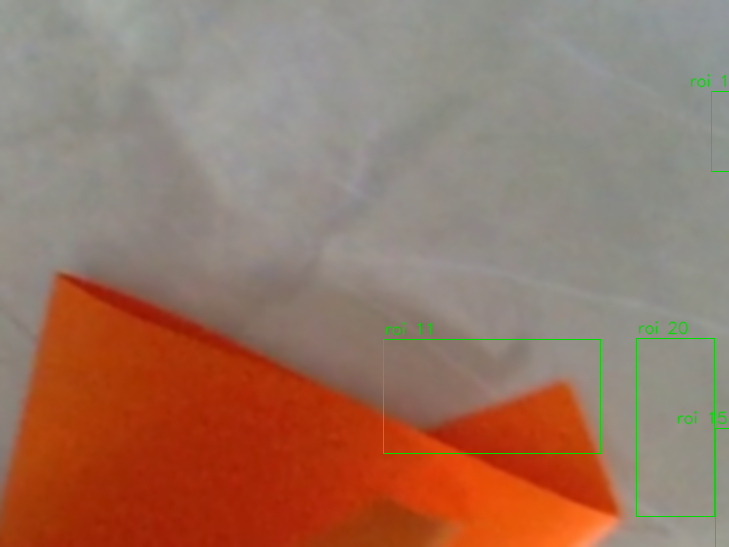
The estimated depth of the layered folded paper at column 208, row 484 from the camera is 12.1 centimetres.
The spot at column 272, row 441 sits 11.9 centimetres from the camera.
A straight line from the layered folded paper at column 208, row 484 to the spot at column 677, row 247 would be 6.7 centimetres long.
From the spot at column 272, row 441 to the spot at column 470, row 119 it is 4.8 centimetres.
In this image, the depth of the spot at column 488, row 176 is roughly 11.3 centimetres.
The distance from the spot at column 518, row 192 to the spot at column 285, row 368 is 3.8 centimetres.
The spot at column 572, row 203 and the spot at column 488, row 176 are 1.0 centimetres apart.
